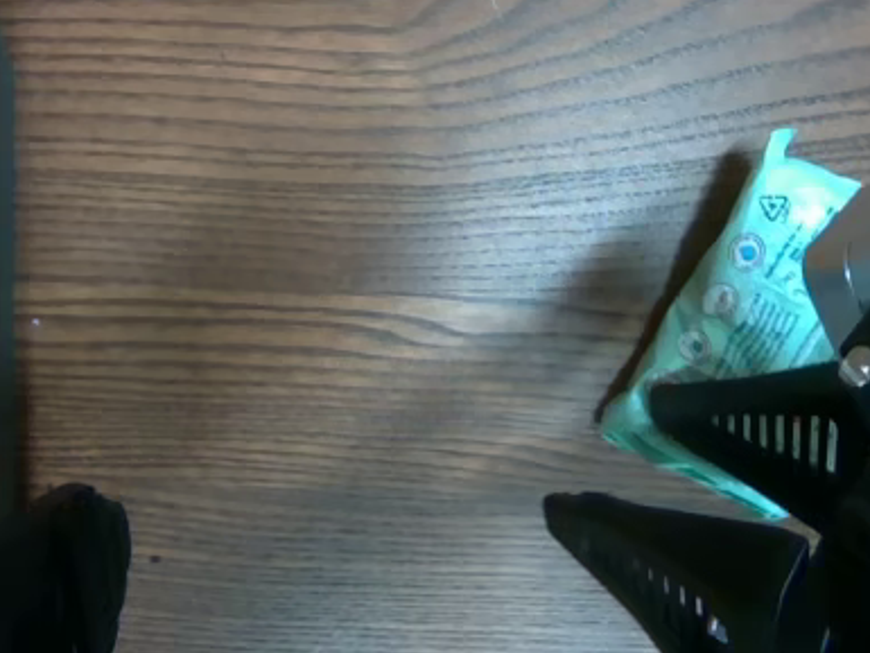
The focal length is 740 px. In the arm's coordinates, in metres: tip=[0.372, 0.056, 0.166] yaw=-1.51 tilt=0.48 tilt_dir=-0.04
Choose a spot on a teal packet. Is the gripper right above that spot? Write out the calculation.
Teal packet: at (742, 328)
Spot straight below the gripper: (439, 376)
Gap right in the picture ≈ 0.101 m
Gap up in the picture ≈ 0.019 m
Picture right, in the arm's axes = (cos(yaw), sin(yaw)) = (cos(-1.51), sin(-1.51)) = (0.061, -0.998)
Picture up, in the arm's axes = (-sin(yaw), cos(yaw)) = (0.998, 0.061)
Move = gap right * picture right + gap up * picture up = 0.101 * (0.061, -0.998) + 0.019 * (0.998, 0.061) = (0.025, -0.100) m
New position = tip + move = (0.372, 0.056) + (0.025, -0.100) = (0.397, -0.044) m
Length of the move = sqrt(0.025^2 + (-0.100)^2) = 0.103 m
Lined up (within 0.02 m)? 0.103 >= 0.02, so no
